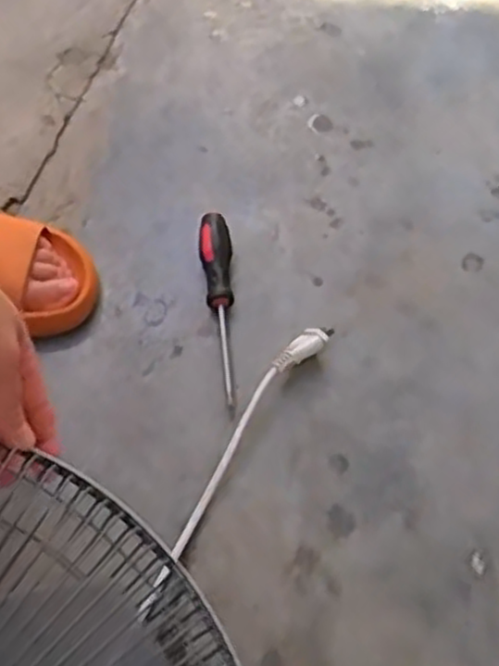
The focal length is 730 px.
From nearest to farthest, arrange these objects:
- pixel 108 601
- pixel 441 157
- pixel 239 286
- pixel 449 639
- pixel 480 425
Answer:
pixel 108 601, pixel 449 639, pixel 480 425, pixel 239 286, pixel 441 157

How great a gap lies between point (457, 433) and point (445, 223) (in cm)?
21.9

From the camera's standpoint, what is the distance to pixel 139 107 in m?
0.799

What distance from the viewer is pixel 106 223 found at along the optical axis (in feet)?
2.331

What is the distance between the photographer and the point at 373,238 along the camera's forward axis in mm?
701

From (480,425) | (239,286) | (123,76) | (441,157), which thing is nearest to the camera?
(480,425)

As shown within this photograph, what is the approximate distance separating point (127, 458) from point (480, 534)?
269mm

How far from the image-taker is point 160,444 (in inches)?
23.43

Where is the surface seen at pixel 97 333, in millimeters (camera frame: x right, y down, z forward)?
(-132, -1, 653)

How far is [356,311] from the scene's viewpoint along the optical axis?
2.153 ft

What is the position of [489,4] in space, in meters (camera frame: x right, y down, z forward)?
(0.325, -0.445, 0.930)

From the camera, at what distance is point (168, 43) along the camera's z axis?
2.876ft

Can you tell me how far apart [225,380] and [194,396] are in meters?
0.029

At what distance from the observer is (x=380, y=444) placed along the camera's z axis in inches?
23.18

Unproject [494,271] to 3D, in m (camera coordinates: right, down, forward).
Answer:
(0.230, -0.057, 0.671)

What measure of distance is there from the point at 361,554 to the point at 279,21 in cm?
63.7

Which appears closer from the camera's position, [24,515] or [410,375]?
[24,515]

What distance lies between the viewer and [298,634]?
52.5 centimetres

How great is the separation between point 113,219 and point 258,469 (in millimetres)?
287

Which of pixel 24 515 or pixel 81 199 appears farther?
pixel 81 199

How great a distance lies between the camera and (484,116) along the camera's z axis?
792 mm

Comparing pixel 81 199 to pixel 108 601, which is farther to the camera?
pixel 81 199

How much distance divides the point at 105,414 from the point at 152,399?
0.127 ft
